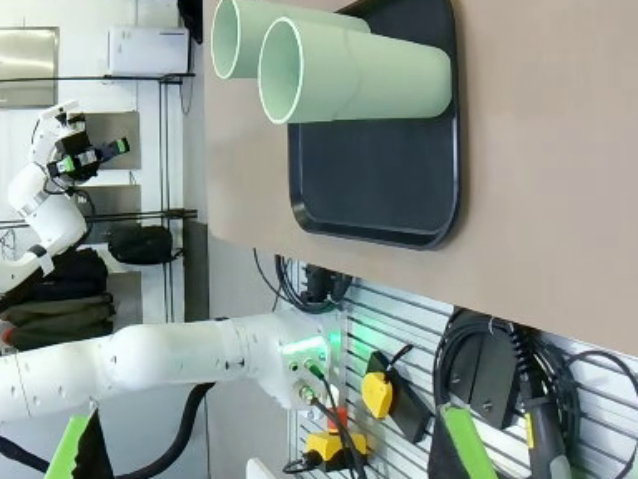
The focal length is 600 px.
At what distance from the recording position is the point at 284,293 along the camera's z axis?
111.5cm

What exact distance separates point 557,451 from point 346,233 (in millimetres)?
335

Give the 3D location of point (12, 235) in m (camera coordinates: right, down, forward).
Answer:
(-2.149, -0.044, 3.880)

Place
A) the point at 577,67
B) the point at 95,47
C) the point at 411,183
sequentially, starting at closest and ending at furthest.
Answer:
the point at 577,67
the point at 411,183
the point at 95,47

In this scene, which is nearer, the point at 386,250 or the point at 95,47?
the point at 386,250

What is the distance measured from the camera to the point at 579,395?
1.939ft

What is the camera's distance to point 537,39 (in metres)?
0.437

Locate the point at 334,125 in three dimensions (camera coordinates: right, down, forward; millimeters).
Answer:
(20, -138, 725)

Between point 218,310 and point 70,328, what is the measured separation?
1.020m

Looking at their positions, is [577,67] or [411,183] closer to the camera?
[577,67]

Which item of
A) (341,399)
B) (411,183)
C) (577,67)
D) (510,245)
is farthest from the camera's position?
(341,399)

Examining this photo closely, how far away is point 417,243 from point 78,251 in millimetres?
3734

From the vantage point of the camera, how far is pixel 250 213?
3.253ft

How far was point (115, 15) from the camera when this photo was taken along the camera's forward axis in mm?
4064

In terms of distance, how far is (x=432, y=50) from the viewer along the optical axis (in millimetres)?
526

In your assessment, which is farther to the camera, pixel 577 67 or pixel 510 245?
pixel 510 245

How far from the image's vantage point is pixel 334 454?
943mm

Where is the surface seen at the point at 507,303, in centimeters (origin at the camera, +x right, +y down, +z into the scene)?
(15.8, 5.2, 48.7)

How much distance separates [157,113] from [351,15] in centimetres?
385.0

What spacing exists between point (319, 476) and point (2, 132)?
144.55 inches

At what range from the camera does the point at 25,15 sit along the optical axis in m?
3.796

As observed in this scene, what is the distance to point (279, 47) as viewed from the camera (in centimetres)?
50.7

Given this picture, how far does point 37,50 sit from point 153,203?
4.648ft
